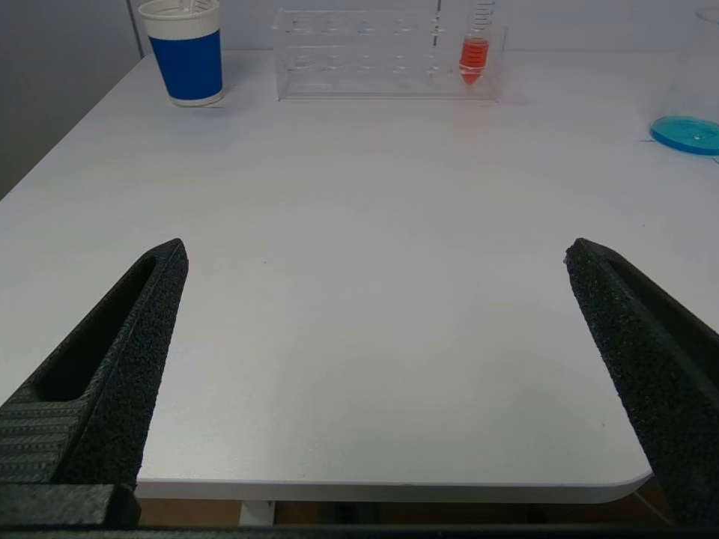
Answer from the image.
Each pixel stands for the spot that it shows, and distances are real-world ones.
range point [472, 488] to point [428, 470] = 2.0 cm
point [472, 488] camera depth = 21.1 cm
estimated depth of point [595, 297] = 11.1 cm
